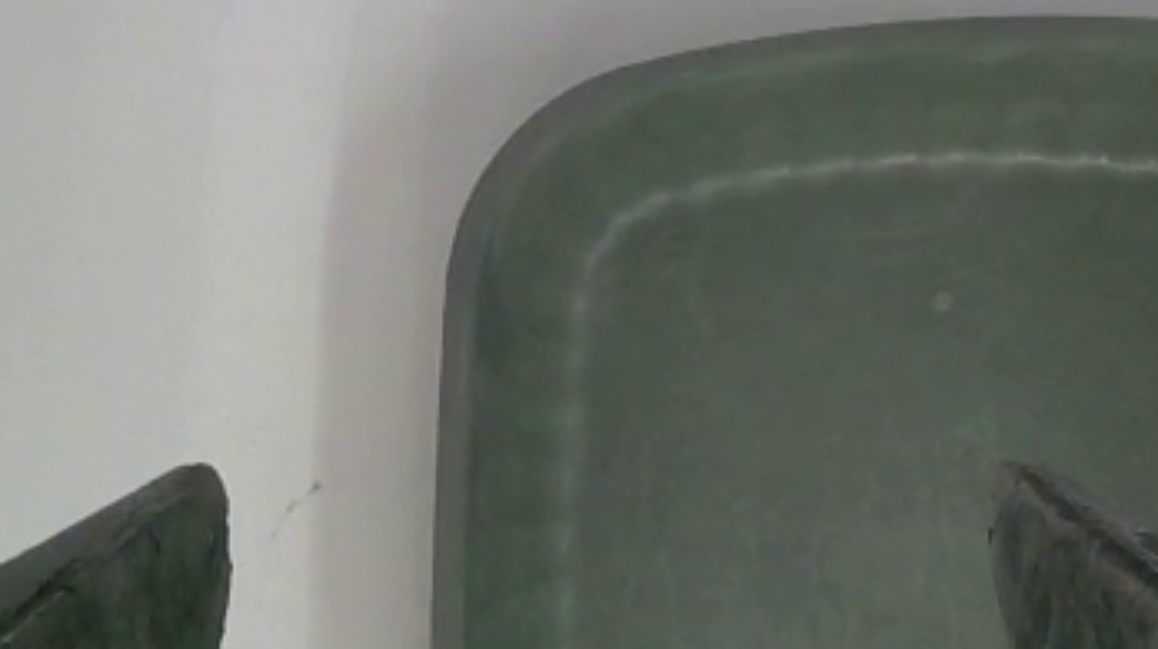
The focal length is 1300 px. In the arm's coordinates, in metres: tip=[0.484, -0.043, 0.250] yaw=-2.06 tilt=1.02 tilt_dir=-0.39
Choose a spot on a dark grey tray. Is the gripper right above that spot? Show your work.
Dark grey tray: at (783, 284)
Where the gripper would land: (749, 503)
Error right in the image ≈ 0.012 m
Error up in the image ≈ 0.063 m
Image right, in the arm's axes = (cos(yaw), sin(yaw)) = (cos(-2.06), sin(-2.06)) = (-0.470, -0.883)
Image up, in the arm's axes = (-sin(yaw), cos(yaw)) = (0.883, -0.470)
Move = error right × image right + error up × image up = 0.012 × (-0.470, -0.883) + 0.063 × (0.883, -0.470) = (0.050, -0.040) m
Target = tip + move = (0.484, -0.043) + (0.050, -0.040) = (0.534, -0.083) m
Length of the move = √(0.050² + (-0.040)²) = 0.064 m
Lined up (within 0.02 m)? 0.064 ≥ 0.02, so no
